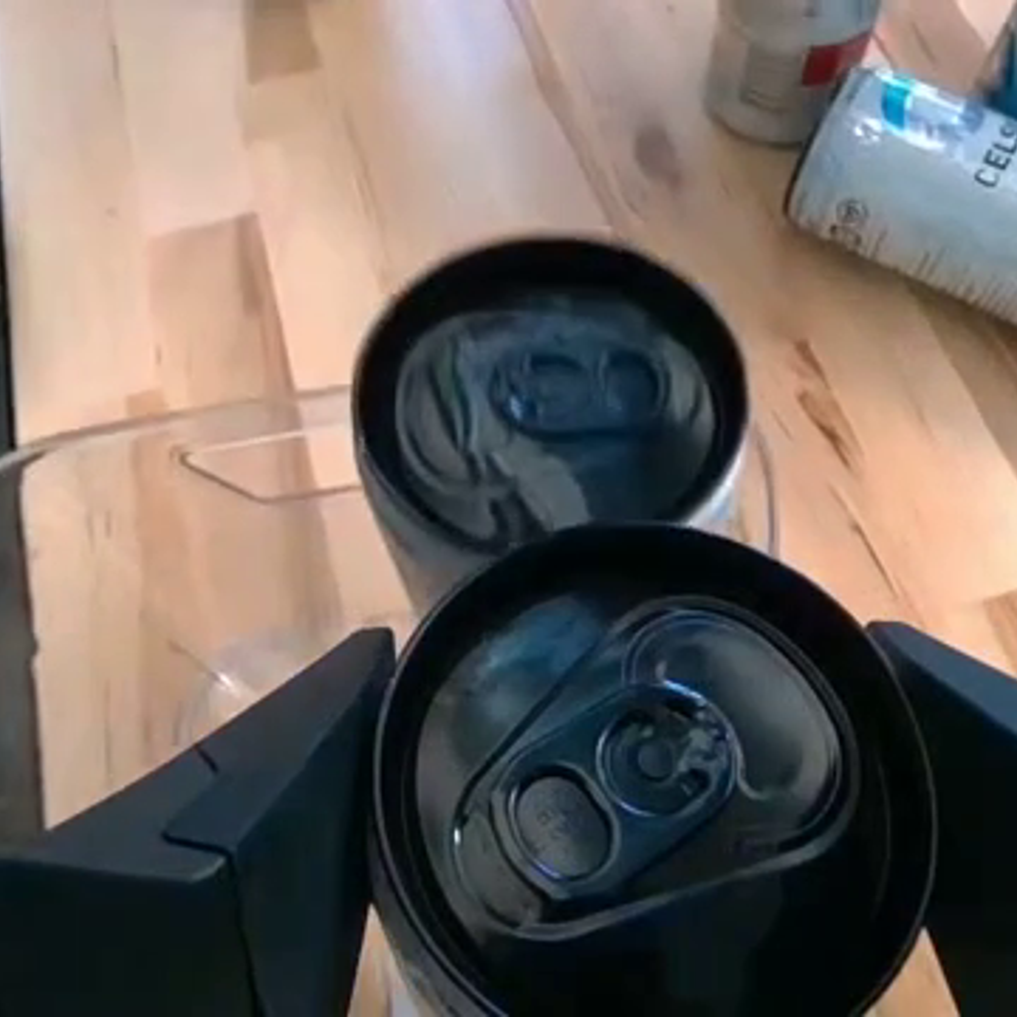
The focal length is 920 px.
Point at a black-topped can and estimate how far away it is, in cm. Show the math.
Location: (653, 803)
Edges: (374, 769), (928, 769)
Size in the image = 928 - 374 = 554 px
True size: about 5.4 cm
Depth = focal length * true size / size in the image = 920 * 5.4 / 554 = 9.0 cm
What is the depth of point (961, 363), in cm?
31.8
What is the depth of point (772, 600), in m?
0.10
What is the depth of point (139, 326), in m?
0.33
